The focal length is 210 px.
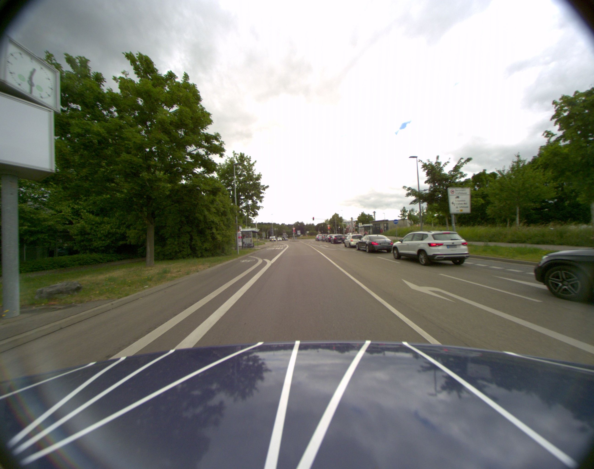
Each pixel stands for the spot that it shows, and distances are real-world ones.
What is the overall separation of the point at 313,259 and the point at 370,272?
563 cm

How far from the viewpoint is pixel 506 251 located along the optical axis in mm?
12407

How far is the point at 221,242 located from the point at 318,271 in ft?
27.0

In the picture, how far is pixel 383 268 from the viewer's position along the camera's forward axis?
1008 cm

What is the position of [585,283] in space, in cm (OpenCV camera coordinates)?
(571, 92, 414)

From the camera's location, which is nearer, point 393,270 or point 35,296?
point 35,296

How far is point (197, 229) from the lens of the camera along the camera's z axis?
14.6 meters

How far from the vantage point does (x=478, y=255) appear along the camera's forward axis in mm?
12084

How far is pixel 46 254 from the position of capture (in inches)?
784

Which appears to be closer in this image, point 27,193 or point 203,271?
point 203,271

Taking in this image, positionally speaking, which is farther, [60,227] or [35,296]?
[60,227]

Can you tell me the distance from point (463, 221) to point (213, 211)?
36.7 m

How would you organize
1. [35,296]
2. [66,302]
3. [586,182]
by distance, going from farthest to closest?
[586,182], [35,296], [66,302]

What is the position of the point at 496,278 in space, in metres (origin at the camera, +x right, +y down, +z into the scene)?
(7.00, 1.47, 7.35)

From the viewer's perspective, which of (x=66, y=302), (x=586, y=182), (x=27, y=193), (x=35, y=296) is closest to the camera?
(x=66, y=302)

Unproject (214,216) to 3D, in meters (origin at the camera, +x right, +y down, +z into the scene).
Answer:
(-6.18, -1.52, 15.37)

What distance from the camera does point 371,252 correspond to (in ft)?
52.0

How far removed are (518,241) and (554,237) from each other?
1.92 meters

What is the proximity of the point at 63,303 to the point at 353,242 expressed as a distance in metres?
20.6

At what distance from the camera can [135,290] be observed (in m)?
6.43

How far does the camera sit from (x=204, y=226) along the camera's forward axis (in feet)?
47.8

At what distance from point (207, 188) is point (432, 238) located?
1017cm

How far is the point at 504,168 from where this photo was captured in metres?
16.9
